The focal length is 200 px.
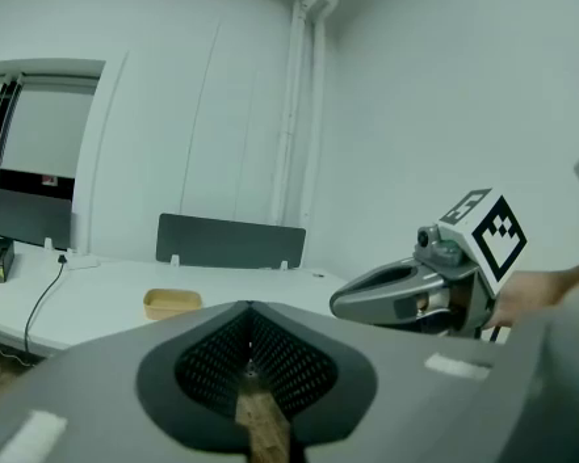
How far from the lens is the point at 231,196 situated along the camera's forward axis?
106.3 cm

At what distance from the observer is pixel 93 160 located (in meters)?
0.624

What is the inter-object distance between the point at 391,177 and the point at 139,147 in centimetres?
130.6

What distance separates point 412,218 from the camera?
0.890 m

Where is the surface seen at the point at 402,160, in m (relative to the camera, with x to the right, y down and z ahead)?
(0.583, -0.338, 0.931)

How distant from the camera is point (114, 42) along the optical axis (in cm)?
52.0

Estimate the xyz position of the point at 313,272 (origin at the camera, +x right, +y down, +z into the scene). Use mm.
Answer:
(146, 249, 1233)

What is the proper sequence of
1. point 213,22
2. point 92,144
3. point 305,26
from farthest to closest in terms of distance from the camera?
point 305,26
point 213,22
point 92,144

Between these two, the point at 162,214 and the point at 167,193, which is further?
the point at 167,193

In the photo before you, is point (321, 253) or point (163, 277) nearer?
point (163, 277)

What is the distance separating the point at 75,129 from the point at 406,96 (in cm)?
191.4

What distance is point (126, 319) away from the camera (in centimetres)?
41.0

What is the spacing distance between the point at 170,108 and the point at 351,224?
1214mm

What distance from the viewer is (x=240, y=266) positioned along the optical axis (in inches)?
40.68

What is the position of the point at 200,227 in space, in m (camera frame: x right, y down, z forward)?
(-0.422, -0.012, 0.881)

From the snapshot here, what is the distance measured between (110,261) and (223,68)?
123.6 cm

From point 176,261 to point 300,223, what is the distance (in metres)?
0.746

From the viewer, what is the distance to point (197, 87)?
0.844 meters

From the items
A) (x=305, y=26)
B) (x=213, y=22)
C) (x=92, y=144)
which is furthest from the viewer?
(x=305, y=26)

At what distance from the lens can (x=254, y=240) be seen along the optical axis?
103.8 centimetres

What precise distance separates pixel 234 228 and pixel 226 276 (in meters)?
0.238

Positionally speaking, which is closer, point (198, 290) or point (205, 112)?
point (198, 290)

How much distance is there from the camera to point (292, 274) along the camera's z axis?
3.641 feet
